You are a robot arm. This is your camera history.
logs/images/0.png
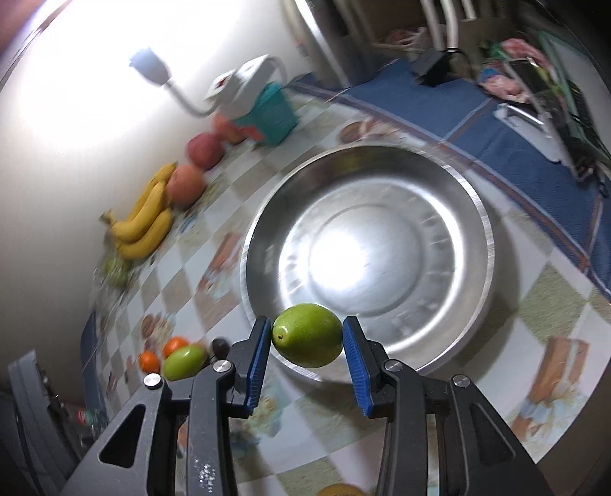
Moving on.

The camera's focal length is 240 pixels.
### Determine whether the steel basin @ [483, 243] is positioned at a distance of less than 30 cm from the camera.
yep

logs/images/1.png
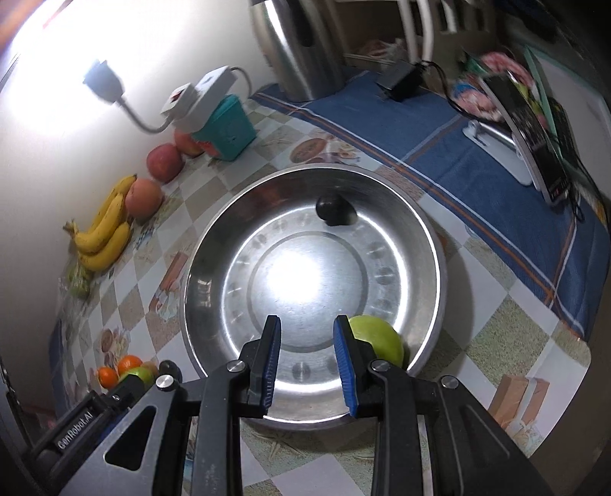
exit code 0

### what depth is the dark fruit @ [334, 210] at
21.1 cm

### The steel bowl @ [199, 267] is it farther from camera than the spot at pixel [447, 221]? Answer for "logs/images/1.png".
yep

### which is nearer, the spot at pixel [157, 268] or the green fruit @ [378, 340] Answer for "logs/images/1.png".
the green fruit @ [378, 340]

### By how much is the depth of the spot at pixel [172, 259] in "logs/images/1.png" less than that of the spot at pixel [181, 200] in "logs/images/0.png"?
8.1 cm

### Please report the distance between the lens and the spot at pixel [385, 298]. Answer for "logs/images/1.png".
18.1 cm

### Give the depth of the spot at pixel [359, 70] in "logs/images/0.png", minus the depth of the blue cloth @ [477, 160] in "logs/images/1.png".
10.4 cm

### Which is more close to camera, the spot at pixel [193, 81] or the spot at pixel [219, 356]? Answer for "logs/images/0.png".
the spot at pixel [219, 356]

